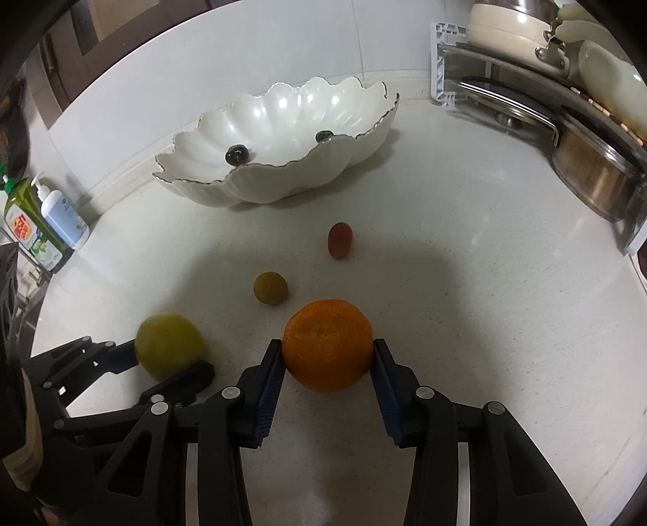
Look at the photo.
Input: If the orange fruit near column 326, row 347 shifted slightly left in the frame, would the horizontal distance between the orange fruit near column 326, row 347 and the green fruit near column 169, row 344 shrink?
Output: yes
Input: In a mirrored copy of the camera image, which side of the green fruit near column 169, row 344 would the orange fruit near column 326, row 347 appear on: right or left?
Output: left
